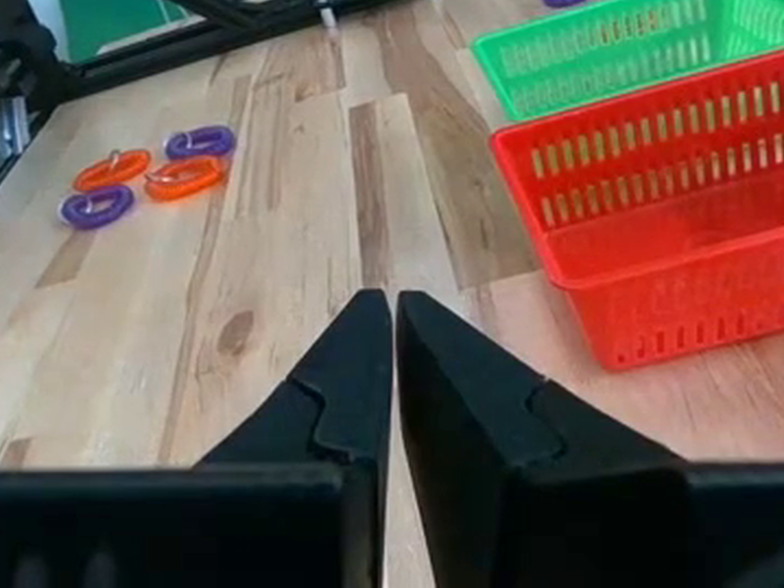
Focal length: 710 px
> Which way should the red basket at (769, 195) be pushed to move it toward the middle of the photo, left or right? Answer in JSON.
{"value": "left"}
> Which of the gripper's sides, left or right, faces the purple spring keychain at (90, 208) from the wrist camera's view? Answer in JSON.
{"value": "left"}
